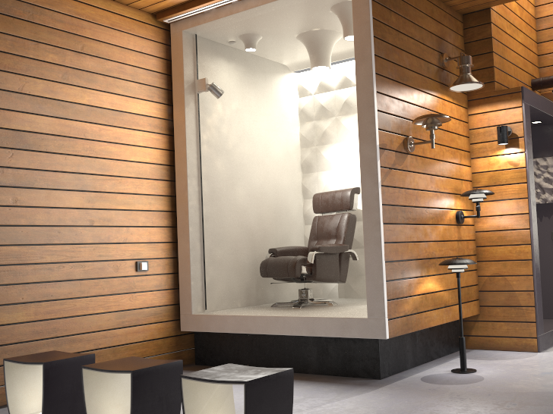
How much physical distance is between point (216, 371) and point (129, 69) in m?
3.21

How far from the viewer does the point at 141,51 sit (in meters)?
5.78

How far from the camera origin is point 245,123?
649cm

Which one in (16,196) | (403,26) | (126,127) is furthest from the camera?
(126,127)

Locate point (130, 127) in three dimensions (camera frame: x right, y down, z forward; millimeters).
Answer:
(-1194, -650, 5615)

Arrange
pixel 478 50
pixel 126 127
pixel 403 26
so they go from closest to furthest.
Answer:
pixel 403 26
pixel 126 127
pixel 478 50

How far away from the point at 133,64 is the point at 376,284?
2765 millimetres

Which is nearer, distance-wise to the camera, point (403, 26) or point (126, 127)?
point (403, 26)

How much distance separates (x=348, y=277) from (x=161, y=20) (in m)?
3.02

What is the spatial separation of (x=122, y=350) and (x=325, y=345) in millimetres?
1606

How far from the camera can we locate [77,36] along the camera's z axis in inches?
208

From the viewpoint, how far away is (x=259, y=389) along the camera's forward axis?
3015 mm

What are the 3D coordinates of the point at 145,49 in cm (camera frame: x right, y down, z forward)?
(-111, -134, 581)

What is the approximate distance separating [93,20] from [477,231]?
371 cm

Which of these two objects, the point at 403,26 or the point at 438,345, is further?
the point at 438,345

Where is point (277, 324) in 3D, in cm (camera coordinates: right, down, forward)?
(1, 90, 517)

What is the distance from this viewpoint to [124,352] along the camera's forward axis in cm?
539

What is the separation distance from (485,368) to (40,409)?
313 centimetres

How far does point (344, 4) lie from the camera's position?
5.34 m

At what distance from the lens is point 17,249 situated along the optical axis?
476 cm

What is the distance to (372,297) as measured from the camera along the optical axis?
183 inches

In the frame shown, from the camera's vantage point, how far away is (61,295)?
499cm
